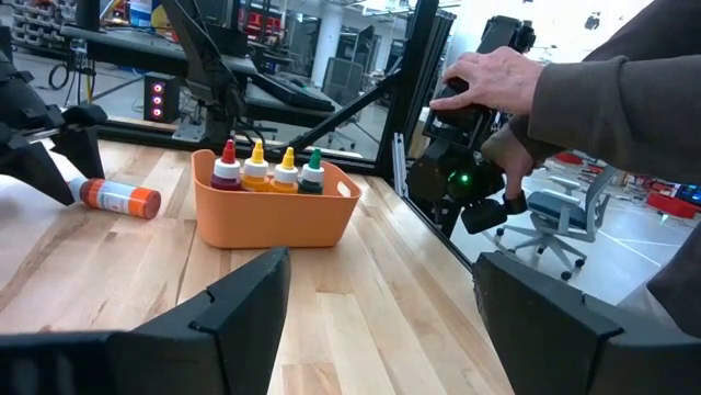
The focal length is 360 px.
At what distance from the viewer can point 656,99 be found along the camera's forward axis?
28.2 centimetres

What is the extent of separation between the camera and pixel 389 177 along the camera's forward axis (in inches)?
32.21

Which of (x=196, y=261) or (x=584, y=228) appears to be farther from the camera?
(x=584, y=228)

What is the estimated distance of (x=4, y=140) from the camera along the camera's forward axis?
1.105 ft

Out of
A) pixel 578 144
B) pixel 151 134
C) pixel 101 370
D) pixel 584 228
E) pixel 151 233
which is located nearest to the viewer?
pixel 101 370

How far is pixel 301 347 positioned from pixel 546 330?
28.3 centimetres

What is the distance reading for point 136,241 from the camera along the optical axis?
0.41 meters

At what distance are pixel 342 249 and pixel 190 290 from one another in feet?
0.65

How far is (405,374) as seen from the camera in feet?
1.05

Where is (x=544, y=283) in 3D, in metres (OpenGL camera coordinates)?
(0.044, -0.019, -0.080)

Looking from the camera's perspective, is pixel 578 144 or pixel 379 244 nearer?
pixel 578 144

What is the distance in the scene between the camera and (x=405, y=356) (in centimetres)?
34.1

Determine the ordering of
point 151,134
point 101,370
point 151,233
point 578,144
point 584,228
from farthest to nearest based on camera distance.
point 584,228 > point 151,134 > point 151,233 > point 578,144 > point 101,370

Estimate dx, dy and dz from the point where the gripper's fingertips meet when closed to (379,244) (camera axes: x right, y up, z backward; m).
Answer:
(0.028, -0.044, -0.406)

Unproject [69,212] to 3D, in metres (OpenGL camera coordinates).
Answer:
(-0.345, -0.014, -0.426)

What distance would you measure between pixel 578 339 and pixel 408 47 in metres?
0.73

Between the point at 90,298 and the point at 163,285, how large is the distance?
6.0cm

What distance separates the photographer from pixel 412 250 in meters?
0.52

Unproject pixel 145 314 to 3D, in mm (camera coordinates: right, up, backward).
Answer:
(-186, -102, -314)

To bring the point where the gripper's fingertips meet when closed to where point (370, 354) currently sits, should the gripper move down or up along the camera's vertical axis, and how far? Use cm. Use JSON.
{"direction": "down", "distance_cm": 12.6}

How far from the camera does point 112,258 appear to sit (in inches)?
14.63

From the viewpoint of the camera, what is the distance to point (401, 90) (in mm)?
747

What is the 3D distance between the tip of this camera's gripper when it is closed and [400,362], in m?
0.26

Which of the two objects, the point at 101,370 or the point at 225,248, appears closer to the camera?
the point at 101,370

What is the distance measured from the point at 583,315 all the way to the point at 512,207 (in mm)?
371

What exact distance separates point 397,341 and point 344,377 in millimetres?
74

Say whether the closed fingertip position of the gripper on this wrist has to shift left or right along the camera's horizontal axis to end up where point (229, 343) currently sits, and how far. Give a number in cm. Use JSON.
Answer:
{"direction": "left", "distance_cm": 3.2}
